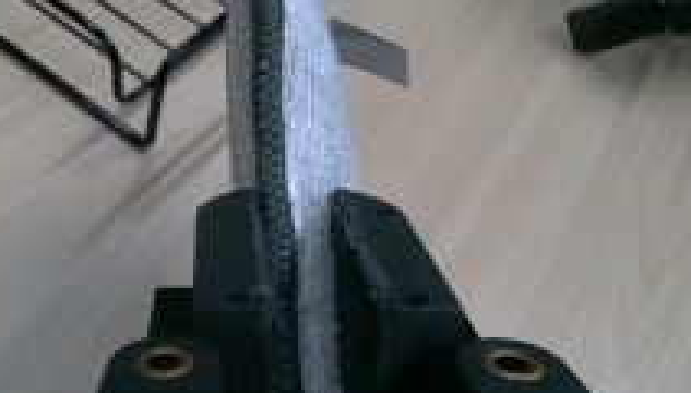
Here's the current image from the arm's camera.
So how far away from us is the point @ (293, 60) in this picture? 13.4 centimetres
checking depth order, the spot at (417, 306) or the spot at (211, 63) nearer the camera? the spot at (417, 306)
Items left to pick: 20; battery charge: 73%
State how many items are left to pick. 20 items
How far away from the viewer does the spot at (155, 391) sit? 6.5 centimetres
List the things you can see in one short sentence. A black gripper holding a grey and white fabric item with a dark braided edge, part of a black wire rack, and part of a black object are in view.
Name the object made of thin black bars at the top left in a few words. A black wire rack
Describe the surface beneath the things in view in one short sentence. It is a pale surface with a wood-grain look.
